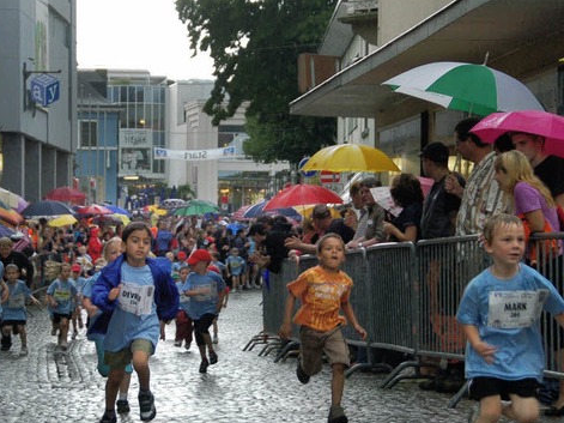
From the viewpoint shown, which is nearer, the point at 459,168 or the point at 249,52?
the point at 459,168

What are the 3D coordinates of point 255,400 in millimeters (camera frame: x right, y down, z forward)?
(-218, 1563, 11939)

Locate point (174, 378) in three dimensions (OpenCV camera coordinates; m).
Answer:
(-1.12, 1.72, 14.99)

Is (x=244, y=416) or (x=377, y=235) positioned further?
(x=377, y=235)

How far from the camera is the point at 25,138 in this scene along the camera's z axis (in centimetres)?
5359

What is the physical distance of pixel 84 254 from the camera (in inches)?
1408

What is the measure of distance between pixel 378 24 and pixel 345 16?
223 cm

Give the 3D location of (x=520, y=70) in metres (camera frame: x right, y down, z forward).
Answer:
(2.86, -1.69, 17.28)

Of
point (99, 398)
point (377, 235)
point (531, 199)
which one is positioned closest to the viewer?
point (531, 199)

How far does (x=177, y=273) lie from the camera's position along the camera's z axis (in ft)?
83.0

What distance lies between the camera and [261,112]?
49357 mm

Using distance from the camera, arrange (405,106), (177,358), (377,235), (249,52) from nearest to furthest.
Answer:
(377,235), (177,358), (405,106), (249,52)

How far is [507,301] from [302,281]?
3602mm

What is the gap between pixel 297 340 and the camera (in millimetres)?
16790

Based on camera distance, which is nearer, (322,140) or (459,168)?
(459,168)

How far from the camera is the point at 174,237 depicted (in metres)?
46.2

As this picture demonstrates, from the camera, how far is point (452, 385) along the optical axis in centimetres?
1189

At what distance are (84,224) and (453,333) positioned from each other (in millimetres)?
43755

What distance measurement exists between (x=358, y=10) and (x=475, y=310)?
23080 mm

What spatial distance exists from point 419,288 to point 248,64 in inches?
1415

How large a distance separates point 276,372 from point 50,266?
10622 millimetres

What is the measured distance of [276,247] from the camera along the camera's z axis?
61.3 feet

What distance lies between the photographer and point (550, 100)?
15.6 meters
